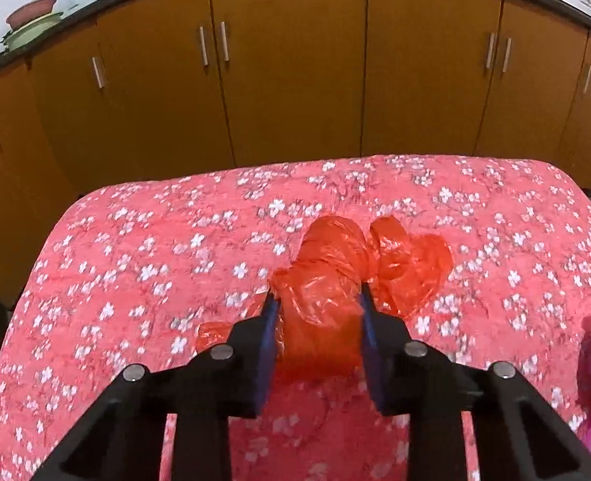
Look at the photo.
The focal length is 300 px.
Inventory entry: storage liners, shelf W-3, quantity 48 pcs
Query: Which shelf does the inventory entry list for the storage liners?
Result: The storage liners are listed on shelf W-3.
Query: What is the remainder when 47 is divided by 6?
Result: The remainder is 5.
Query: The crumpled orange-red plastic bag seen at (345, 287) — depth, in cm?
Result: 10.7
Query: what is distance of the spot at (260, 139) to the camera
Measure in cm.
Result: 81.6
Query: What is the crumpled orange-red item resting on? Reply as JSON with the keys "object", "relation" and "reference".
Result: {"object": "crumpled orange-red item", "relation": "on", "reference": "pink cloth"}
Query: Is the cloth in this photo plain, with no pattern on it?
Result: No, it has white flowers.
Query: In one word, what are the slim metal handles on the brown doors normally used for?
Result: Opening
